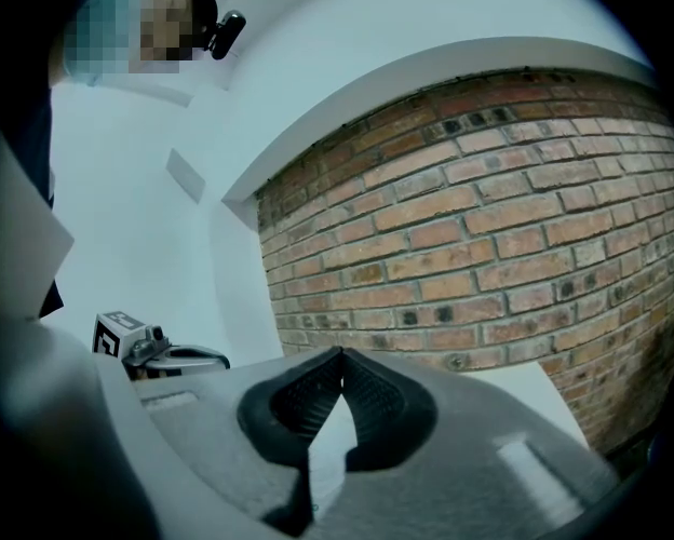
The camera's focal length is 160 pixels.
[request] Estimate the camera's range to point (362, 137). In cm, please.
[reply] Close to 38.4 cm.
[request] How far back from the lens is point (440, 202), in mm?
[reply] Estimated at 306 mm.
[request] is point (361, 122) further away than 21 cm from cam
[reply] yes
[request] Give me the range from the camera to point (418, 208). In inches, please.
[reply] Estimated at 13.1 in.
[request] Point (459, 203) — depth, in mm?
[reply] I'd say 284 mm.
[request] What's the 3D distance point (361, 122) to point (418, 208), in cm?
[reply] Around 31.8 cm.
